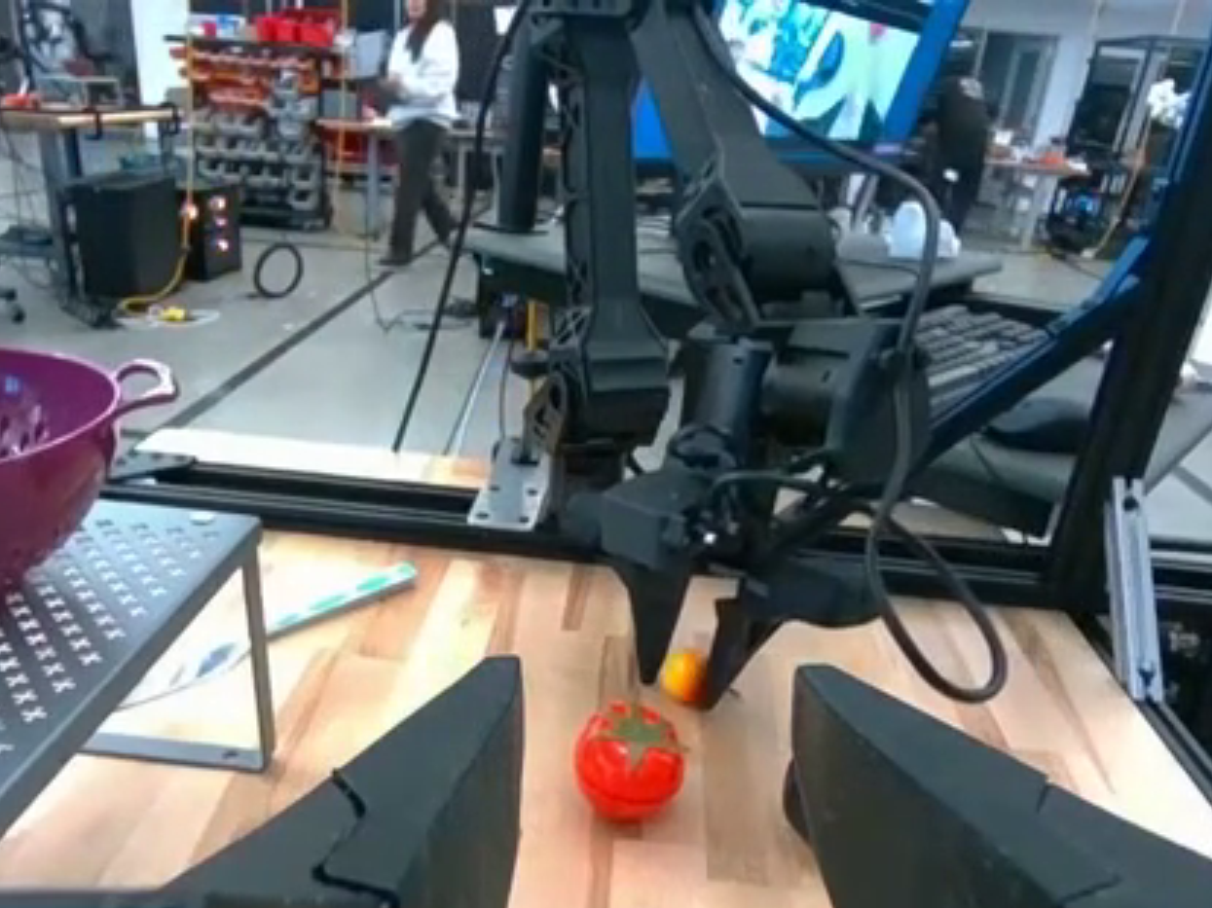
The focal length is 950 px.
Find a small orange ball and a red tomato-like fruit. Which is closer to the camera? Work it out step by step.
Small orange ball: pixel (679, 681), depth ~ 55.0 cm
Red tomato-like fruit: pixel (629, 754), depth ~ 43.9 cm
Depths: 43.9 < 55.0
Answer: red tomato-like fruit
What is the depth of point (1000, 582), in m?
0.690
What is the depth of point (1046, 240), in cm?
426.7
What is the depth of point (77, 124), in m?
3.489
